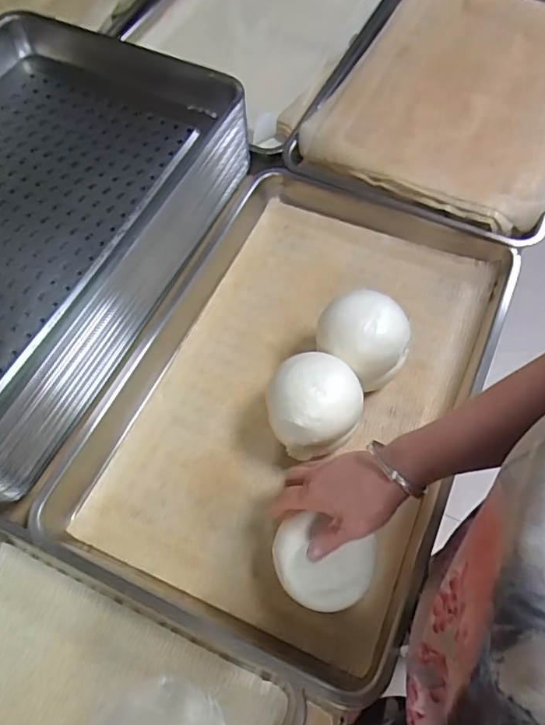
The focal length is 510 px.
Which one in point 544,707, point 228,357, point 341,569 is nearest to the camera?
point 544,707

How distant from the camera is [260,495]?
22.72 inches

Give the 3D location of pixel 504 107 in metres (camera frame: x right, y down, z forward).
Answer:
(0.365, -0.400, 0.805)

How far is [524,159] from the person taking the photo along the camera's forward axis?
742 mm

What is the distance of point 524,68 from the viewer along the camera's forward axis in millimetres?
835

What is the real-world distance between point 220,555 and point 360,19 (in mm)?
1018

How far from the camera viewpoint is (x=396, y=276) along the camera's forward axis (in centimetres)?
72.6

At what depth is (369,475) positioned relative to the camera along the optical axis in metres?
0.426

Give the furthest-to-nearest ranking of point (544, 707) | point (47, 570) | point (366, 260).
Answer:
point (366, 260), point (47, 570), point (544, 707)

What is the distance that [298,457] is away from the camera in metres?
0.566

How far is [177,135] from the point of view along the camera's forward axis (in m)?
0.706

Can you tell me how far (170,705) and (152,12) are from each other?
1121 mm

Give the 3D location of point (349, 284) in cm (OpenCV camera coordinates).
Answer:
(11.0, -11.1, 72.6)

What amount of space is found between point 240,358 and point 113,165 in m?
0.309

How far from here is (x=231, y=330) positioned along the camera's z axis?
0.681m

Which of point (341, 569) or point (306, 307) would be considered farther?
point (306, 307)

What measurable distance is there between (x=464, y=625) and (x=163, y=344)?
0.545 metres

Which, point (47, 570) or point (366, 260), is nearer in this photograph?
point (47, 570)

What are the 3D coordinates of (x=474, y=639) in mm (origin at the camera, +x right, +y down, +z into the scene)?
(95, 130, 234)

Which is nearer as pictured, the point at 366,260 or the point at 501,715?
the point at 501,715

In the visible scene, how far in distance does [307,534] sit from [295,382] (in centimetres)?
15.0

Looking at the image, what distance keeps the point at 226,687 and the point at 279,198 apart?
633mm

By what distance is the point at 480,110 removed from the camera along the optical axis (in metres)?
0.801
